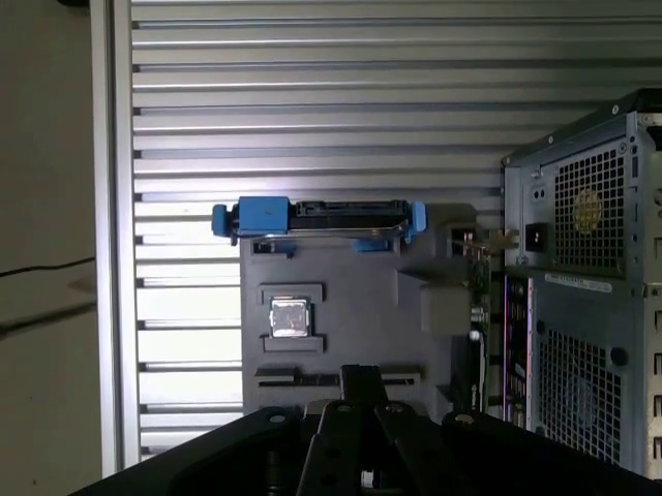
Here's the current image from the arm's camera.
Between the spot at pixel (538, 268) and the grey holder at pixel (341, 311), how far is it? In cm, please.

16.9 centimeters

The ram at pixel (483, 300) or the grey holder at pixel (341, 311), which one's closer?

the ram

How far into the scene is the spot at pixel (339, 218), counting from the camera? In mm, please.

224 millimeters

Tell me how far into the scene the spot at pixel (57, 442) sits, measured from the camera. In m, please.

1.174 meters

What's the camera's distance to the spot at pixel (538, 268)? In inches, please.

13.1 inches

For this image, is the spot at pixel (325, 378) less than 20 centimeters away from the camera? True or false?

false

